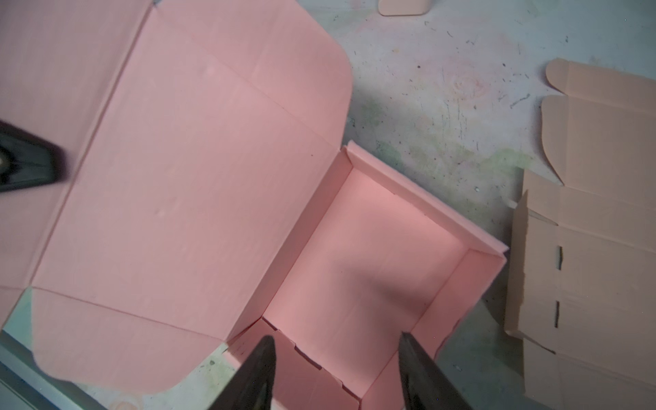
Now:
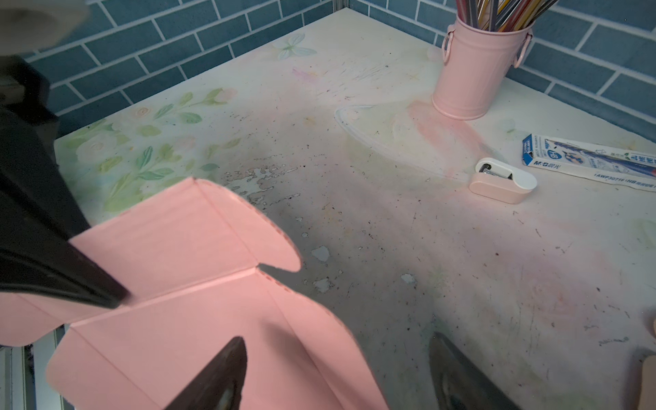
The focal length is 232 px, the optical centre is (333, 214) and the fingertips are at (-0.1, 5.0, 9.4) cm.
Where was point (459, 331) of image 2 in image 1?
[402, 145]
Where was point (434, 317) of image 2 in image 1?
[378, 143]
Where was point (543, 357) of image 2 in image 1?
[471, 135]
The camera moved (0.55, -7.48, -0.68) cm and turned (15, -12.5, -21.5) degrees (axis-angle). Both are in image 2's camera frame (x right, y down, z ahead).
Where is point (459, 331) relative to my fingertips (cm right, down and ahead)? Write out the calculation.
Match in image 1: (402, 145)
Lens distortion: small, but non-square pixels can throw off triangulation
Estimated depth ≈ 22.9 cm
Right of the camera ≈ 12.4 cm
Down from the camera ≈ 10.8 cm
From the fingertips = (right, down, depth) - fingertips = (12.4, 10.8, 22.9) - (-0.1, 5.0, 9.4) = (12.5, 5.8, 13.5) cm
Between the fingers? no
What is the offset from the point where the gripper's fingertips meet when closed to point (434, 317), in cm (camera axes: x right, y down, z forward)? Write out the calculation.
Match in image 1: (378, 143)
Lens distortion: small, but non-square pixels can throw off triangulation
Estimated depth ≈ 23.7 cm
Right of the camera ≈ 10.3 cm
Down from the camera ≈ 9.8 cm
From the fingertips = (right, down, depth) - fingertips = (10.3, 9.8, 23.7) - (-0.1, 5.0, 9.4) = (10.4, 4.8, 14.3) cm
Between the fingers? no
